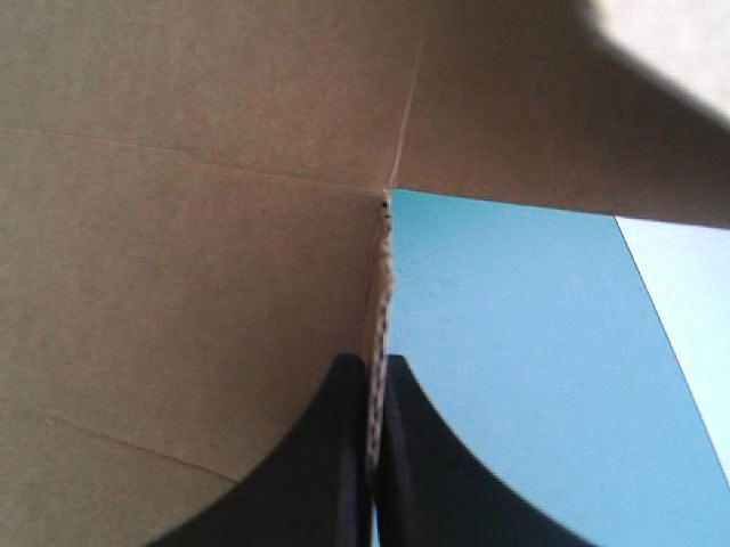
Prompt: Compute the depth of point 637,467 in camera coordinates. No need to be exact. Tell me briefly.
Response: Maybe 20 inches.

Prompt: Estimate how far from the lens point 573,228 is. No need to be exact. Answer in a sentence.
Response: That's 22 inches.

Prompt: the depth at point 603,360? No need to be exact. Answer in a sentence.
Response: Point 603,360 sits about 20 inches away.

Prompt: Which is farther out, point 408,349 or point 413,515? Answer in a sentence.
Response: Point 408,349 is further away.

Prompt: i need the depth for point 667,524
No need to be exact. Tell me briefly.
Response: 19 inches.

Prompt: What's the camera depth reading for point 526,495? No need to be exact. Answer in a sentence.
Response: Point 526,495 sits about 18 inches away.

